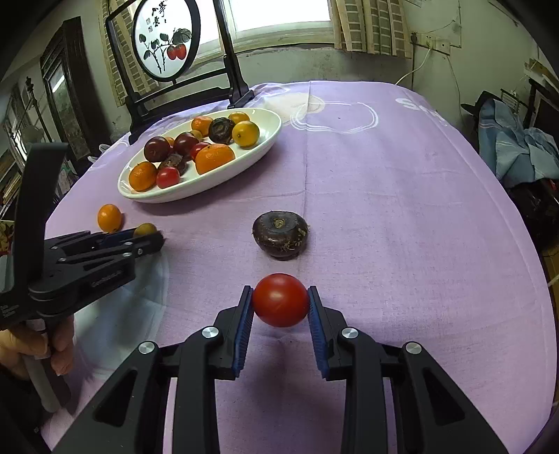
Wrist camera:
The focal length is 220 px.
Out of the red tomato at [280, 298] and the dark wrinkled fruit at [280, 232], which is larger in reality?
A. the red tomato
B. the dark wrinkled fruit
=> B. the dark wrinkled fruit
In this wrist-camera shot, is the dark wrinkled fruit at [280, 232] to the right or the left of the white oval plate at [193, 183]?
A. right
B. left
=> A. right
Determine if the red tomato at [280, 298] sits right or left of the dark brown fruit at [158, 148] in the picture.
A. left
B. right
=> B. right
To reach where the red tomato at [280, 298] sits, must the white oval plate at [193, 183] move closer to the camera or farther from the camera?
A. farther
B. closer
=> B. closer
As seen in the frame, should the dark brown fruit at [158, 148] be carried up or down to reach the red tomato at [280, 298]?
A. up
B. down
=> B. down
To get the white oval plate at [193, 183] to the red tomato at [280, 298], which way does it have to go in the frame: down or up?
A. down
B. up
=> A. down
